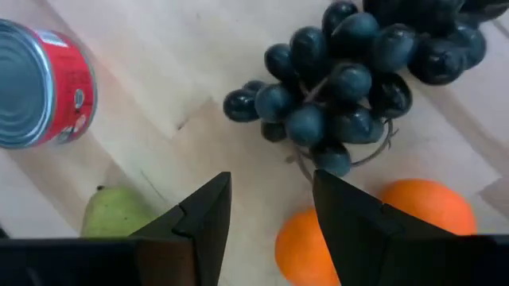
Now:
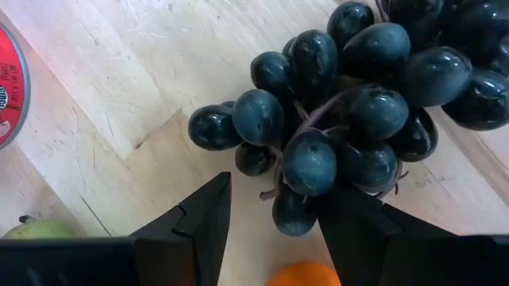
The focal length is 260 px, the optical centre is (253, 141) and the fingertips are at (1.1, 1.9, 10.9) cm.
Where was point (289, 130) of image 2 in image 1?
[296, 105]
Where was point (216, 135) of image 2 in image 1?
[244, 108]
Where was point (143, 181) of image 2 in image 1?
[186, 155]
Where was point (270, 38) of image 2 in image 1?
[279, 30]
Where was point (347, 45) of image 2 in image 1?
[334, 33]
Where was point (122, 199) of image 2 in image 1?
[171, 171]
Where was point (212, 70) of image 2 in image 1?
[235, 60]
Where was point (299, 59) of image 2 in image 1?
[298, 50]
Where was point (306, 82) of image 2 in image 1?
[305, 66]
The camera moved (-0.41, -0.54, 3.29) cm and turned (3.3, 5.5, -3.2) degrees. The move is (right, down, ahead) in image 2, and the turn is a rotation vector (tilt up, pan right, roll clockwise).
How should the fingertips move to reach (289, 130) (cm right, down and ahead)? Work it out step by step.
In image 1: (296, 105)
Lens distortion: small
Corrected for the turn = (296, 105) rotated by (-3.3, -5.5, 3.2) degrees = (272, 122)
Disparity in x = 272 - 289 = -17 px
Pixels from centre = 272 - 253 = 19 px
Depth = (focal length * move right - pixels from centre * move ahead) / disparity = (260 * (-0.41) - 19 * 3.29) / (-17) = (-106.6 - 62.51) / (-17) = -169.11 / (-17) = 9.9 cm
Right of the camera = (x - centre x) * depth / focal length = (289 - 253) * 9.9 / 260 = 1.4 cm
Down from the camera = (y - centre y) * depth / focal length = (130 - 141) * 9.9 / 260 = -0.4 cm
Offset = (right, down, depth) - fingertips = (1.4, -0.4, 9.9) - (1.1, 1.9, 10.9) = (0.3, -2.3, -1.0) cm
Is that point where the fingertips would close? no
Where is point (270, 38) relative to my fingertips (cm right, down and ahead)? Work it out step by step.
In image 1: (279, 30)
Lens distortion: small, but the point shifts too little to triangulate reliably
Depth ≈ 12.0 cm
Right of the camera = (x - centre x) * depth / focal length = (270 - 253) * 12.0 / 260 = 0.8 cm
Down from the camera = (y - centre y) * depth / focal length = (38 - 141) * 12.0 / 260 = -4.8 cm
Offset = (right, down, depth) - fingertips = (0.8, -4.8, 12.0) - (1.1, 1.9, 10.9) = (-0.3, -6.7, 1.1) cm
Is that point where the fingertips would close? no
